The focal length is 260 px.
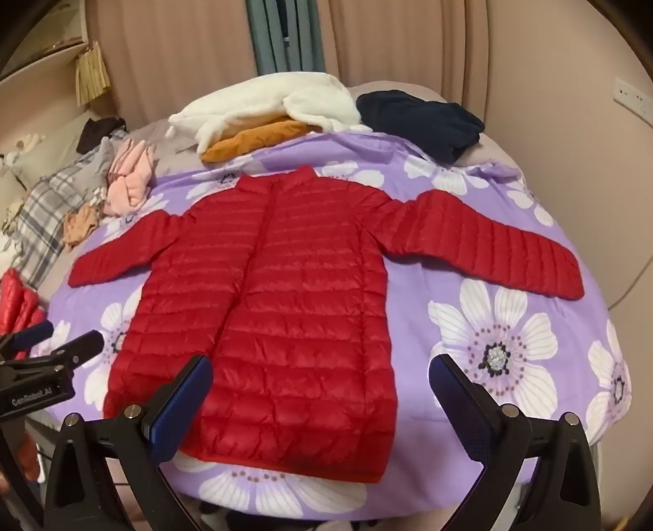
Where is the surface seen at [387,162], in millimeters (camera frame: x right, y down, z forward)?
(155, -263, 602)

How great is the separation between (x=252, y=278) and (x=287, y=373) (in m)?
0.156

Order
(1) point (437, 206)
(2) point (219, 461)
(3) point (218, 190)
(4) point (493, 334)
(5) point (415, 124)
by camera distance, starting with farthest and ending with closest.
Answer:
(3) point (218, 190), (5) point (415, 124), (1) point (437, 206), (4) point (493, 334), (2) point (219, 461)

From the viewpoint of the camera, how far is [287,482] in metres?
0.191

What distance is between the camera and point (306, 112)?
1.967 ft

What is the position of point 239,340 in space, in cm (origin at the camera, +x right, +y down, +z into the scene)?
(-9.9, 8.4, 26.9)

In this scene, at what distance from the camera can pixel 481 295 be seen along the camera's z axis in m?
0.320

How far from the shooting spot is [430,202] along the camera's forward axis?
1.286 ft

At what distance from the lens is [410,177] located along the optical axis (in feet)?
1.822

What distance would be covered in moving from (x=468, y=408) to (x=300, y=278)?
0.287m

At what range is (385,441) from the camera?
0.194 metres

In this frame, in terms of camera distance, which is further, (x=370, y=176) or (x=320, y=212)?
(x=370, y=176)

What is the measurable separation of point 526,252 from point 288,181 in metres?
0.488

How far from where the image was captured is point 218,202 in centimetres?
51.6

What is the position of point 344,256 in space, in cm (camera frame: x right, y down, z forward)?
(2.6, -1.3, 36.1)

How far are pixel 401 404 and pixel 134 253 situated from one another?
54.0 centimetres

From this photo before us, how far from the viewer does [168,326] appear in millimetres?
304

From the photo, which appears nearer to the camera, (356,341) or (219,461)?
(219,461)

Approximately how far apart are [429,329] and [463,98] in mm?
1509

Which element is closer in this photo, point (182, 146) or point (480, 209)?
point (480, 209)

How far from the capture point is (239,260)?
0.387 meters

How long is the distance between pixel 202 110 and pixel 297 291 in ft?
2.041

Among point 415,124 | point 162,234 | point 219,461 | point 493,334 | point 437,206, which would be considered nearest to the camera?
point 219,461
